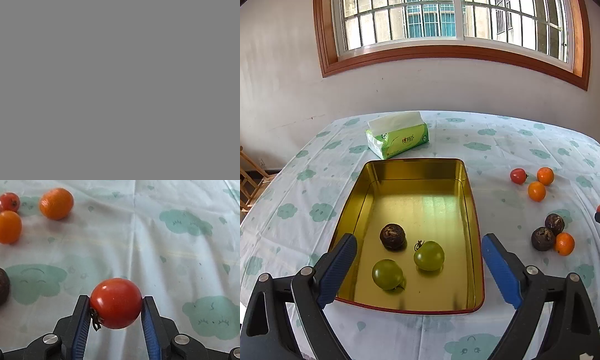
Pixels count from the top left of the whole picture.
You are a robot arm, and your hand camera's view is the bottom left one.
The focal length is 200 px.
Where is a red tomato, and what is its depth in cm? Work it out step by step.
Location: (116, 303)
Edges: (89, 305), (142, 302)
Size in the image = √((142 − 89)² + (305 − 302)²) = 53 px
Real size ≈ 3.0 cm
Distance = focal length × real size ÷ size in the image = 200 × 3.0 ÷ 53 = 11.3 cm
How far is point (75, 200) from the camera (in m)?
0.26
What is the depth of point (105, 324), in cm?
10.8
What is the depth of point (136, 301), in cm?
10.8
